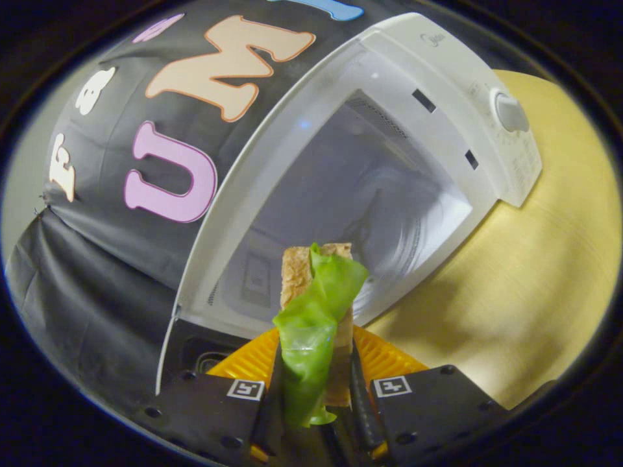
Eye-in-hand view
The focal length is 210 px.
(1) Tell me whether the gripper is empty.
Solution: No, the gripper is holding something.
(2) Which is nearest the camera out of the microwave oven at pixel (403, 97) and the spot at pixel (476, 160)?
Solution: The microwave oven at pixel (403, 97).
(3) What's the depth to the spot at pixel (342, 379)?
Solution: 0.09 m.
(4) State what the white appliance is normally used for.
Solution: It is a microwave, normally used for heating food.
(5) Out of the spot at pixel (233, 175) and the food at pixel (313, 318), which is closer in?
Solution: The food at pixel (313, 318).
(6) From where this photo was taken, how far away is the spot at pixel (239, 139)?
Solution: 0.43 m.
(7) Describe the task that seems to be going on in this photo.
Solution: The gripper seems to be putting bread and a green leaf into a microwave, or taking them out.
